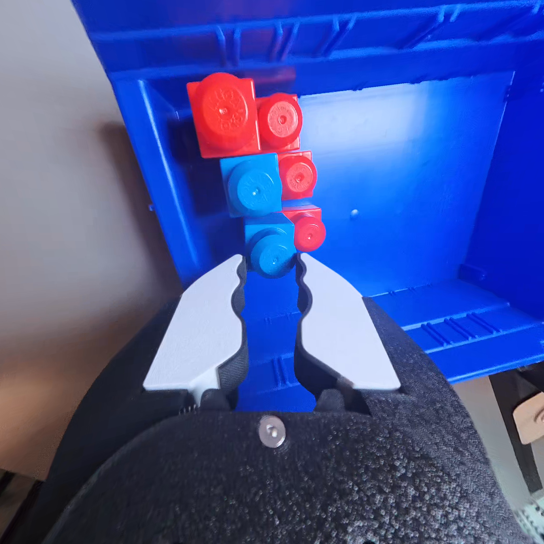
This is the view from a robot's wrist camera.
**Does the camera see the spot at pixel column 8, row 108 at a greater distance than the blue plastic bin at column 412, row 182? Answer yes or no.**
No

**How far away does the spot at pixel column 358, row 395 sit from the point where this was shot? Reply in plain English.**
The spot at pixel column 358, row 395 is at a depth of 62 mm.

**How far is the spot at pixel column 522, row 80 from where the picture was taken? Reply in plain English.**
The estimated depth of the spot at pixel column 522, row 80 from the camera is 174 mm.

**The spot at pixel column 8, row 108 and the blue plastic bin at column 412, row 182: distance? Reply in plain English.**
distance from the spot at pixel column 8, row 108 to the blue plastic bin at column 412, row 182 is roughly 293 mm

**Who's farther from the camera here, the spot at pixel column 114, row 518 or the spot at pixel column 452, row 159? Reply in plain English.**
In this photo, of the spot at pixel column 114, row 518 and the spot at pixel column 452, row 159, the more distant one is the spot at pixel column 452, row 159.

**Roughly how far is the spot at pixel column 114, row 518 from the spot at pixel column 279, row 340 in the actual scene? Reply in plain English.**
A string stretched from the spot at pixel column 114, row 518 to the spot at pixel column 279, row 340 would measure 175 mm.

